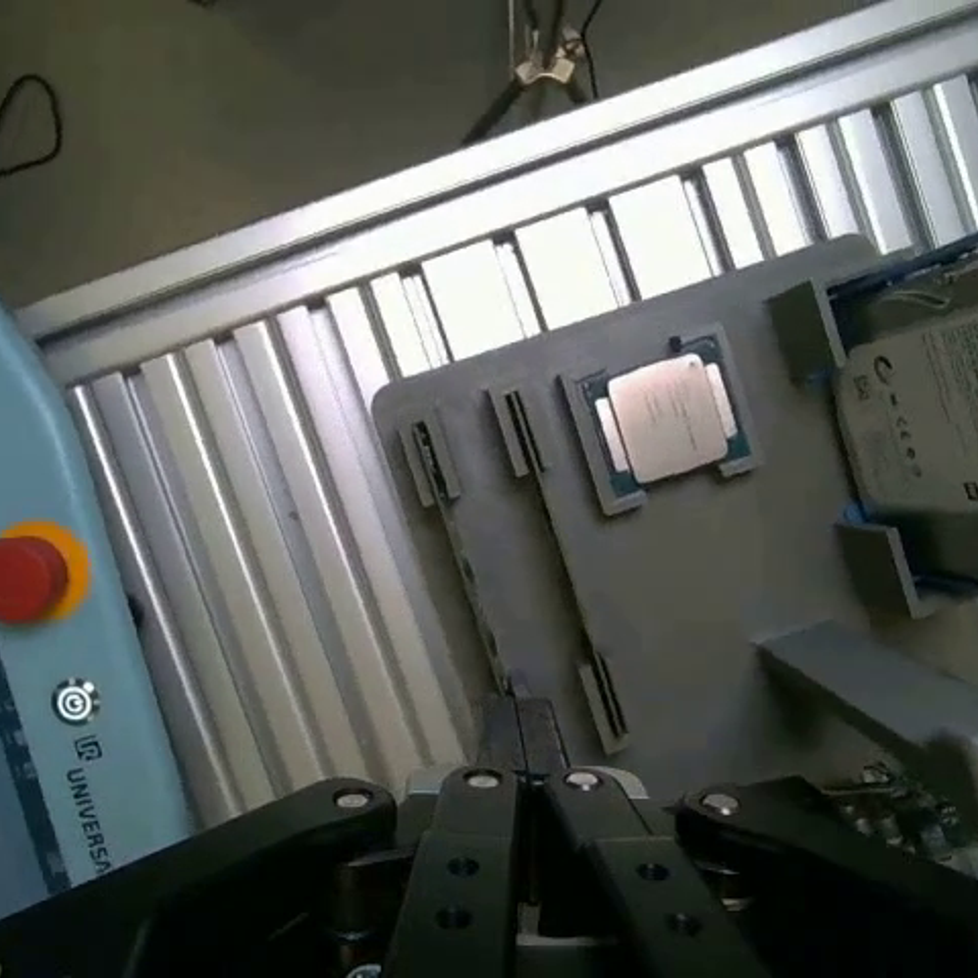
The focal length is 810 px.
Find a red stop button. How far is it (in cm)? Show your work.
Location: (19, 579)
Edge pixels: (18, 536), (18, 622)
Apparent size = 622 − 536 = 86 px
Physical size ≈ 2.9 cm
Depth = focal length × physical size ÷ apparent size = 810 × 2.9 ÷ 86 = 27.3 cm
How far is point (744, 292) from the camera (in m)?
0.315
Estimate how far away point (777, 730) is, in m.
0.322
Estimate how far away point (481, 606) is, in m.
0.323
